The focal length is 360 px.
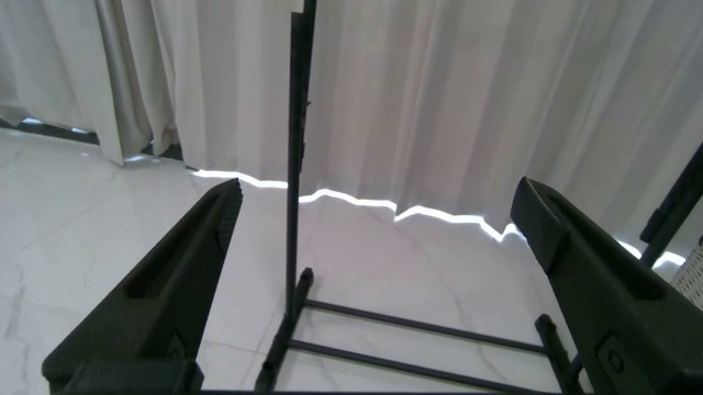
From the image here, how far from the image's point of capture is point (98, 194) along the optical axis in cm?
134.9

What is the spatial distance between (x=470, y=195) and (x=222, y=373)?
1.153 m

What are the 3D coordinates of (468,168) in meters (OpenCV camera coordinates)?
(0.484, -0.125, 1.459)

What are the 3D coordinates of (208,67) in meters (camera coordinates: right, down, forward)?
(-0.554, -0.518, 1.403)

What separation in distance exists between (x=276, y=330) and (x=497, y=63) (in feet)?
3.702

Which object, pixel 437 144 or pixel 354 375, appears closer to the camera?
pixel 354 375

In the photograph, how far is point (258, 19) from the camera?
1.302 m

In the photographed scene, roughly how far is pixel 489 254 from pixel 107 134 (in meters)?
1.634

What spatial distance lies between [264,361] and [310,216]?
2.214ft

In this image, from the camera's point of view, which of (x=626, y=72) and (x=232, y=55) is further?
(x=232, y=55)

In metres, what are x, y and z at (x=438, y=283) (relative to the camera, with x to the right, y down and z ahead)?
(0.293, 0.277, 1.173)

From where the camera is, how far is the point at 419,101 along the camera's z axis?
1.340m

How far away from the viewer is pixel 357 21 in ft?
4.152

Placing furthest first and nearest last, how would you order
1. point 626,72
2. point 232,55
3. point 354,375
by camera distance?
point 232,55 > point 626,72 > point 354,375

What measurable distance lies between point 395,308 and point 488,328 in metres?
0.269

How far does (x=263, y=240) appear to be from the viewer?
4.099 ft

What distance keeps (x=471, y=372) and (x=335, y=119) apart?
101.5cm

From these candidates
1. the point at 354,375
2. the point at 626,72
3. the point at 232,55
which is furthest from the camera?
the point at 232,55

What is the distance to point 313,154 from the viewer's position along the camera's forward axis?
4.930 ft

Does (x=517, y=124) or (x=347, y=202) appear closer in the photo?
(x=517, y=124)

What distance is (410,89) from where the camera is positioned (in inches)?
52.97

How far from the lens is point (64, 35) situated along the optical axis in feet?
4.591

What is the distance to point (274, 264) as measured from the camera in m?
1.150
